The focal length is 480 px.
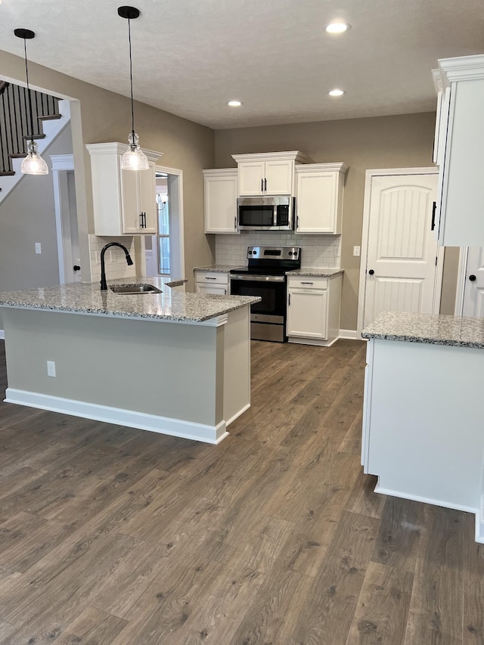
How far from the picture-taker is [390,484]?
2.65 m

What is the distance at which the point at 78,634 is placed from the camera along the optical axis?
5.67 feet

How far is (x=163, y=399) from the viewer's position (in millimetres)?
3408

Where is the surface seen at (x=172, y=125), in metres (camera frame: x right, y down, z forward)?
(-0.80, -2.28, 5.62)

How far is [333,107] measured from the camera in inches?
209

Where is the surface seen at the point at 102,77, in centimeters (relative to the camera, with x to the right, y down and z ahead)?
(-121, -213, 421)

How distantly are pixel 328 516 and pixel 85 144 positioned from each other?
3.70m

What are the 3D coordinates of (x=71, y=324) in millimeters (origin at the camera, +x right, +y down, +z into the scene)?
(-1286, 11, 3654)

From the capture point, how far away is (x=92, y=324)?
11.7 ft

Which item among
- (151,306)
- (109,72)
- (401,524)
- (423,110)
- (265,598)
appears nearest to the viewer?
(265,598)

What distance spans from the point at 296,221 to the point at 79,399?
3478 mm

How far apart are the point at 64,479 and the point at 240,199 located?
14.0ft

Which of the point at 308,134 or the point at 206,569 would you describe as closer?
the point at 206,569

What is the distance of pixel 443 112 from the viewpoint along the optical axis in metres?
2.35

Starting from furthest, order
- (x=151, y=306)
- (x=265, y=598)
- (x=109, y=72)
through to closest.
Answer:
(x=109, y=72) → (x=151, y=306) → (x=265, y=598)

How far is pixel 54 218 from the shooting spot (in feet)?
17.9

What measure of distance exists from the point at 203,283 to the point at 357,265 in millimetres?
1980

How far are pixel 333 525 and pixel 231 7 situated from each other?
9.69 feet

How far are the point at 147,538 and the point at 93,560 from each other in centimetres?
26

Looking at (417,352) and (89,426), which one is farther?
(89,426)

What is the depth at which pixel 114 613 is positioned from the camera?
1.83 m

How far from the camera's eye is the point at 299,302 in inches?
230

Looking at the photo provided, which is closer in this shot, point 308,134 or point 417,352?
point 417,352
